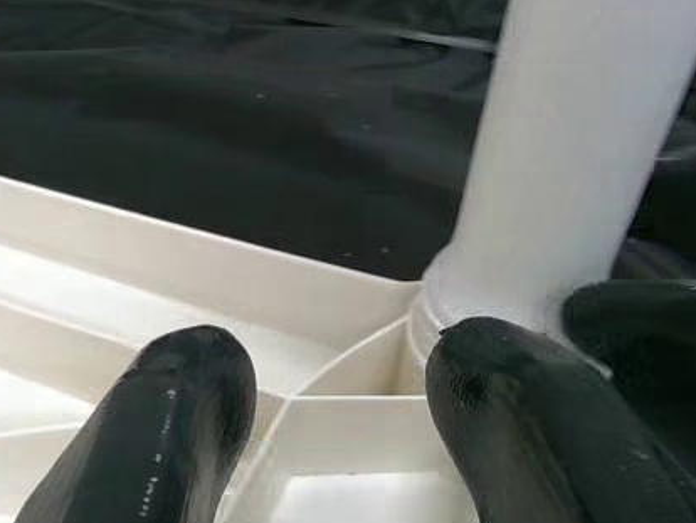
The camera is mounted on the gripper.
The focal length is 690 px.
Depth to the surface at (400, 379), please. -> Roughly 214 millimetres.
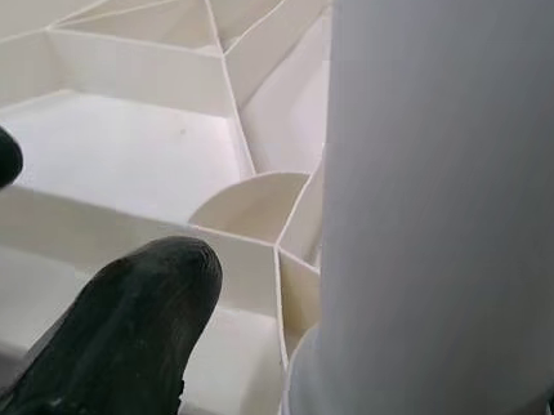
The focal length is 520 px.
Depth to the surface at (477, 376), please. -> Roughly 58 millimetres.
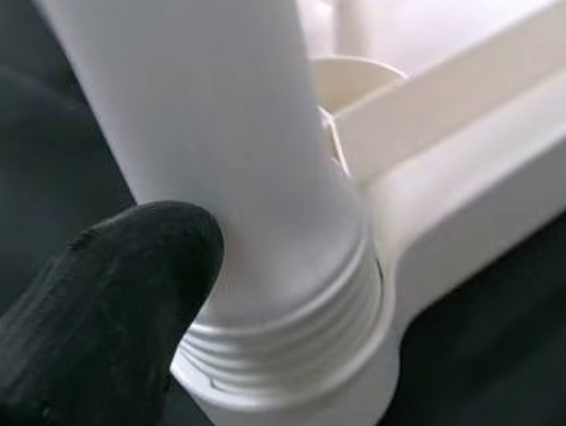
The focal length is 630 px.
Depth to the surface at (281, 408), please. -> Roughly 127 millimetres.
